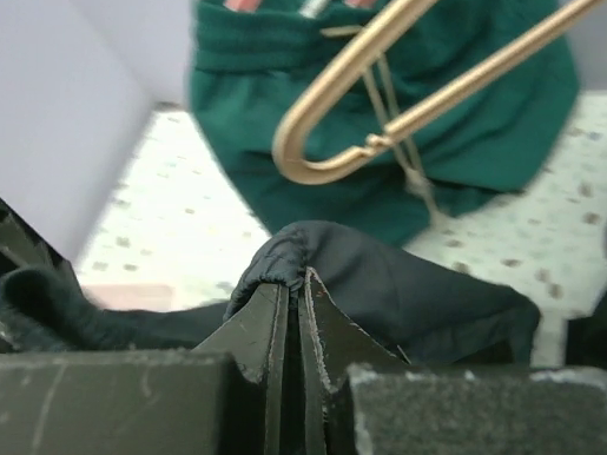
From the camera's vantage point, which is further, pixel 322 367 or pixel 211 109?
pixel 211 109

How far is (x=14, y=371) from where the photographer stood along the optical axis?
0.034m

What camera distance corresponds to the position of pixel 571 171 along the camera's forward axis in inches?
25.23

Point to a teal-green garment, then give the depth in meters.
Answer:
[477, 130], 0.590 meters

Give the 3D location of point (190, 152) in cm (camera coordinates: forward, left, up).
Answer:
(93.7, 23.0, 15.2)

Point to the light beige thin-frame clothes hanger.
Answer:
[384, 37]

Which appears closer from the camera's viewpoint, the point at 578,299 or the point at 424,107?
the point at 424,107

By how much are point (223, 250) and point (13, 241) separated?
512mm

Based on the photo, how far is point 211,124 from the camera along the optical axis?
36.4 cm

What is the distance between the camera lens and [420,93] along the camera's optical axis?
52.2 cm

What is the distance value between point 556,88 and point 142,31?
2.388ft

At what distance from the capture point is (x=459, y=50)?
20.50 inches

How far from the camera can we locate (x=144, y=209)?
90.2cm

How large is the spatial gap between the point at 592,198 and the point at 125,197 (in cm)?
81.3

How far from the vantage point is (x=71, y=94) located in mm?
881

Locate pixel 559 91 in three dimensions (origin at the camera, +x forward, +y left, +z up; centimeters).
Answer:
(63.8, -35.4, 18.9)

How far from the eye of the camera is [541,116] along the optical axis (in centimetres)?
63.3

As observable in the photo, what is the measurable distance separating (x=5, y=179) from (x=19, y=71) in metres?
0.189
